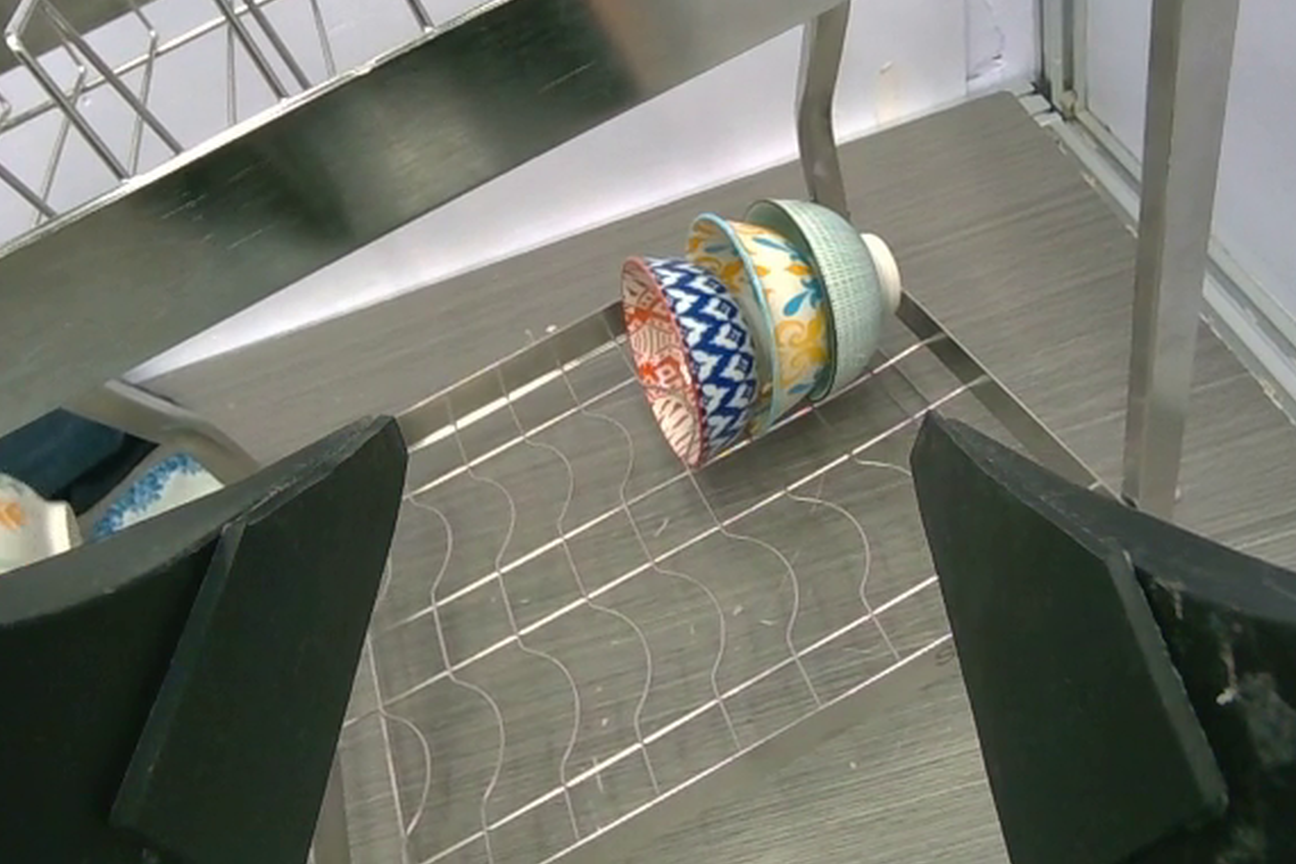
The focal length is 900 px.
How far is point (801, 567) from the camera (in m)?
0.467
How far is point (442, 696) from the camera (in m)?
0.479
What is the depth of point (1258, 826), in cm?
6.6
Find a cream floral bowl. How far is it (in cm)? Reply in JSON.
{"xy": [758, 264], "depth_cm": 43.2}
